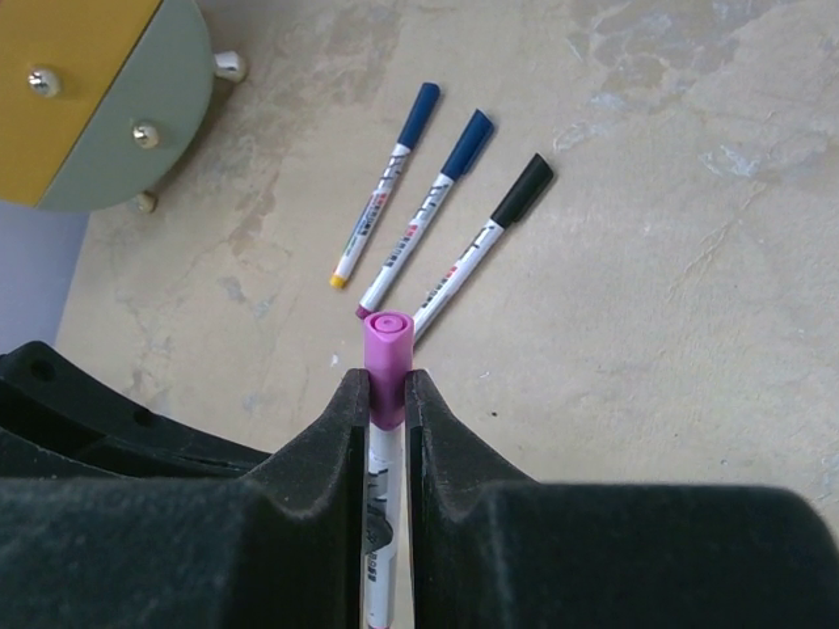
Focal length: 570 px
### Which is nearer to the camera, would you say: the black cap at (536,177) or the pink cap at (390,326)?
the pink cap

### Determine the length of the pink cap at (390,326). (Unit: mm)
28 mm

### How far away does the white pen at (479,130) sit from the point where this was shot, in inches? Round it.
13 in

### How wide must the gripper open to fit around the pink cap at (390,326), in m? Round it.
0.01 m

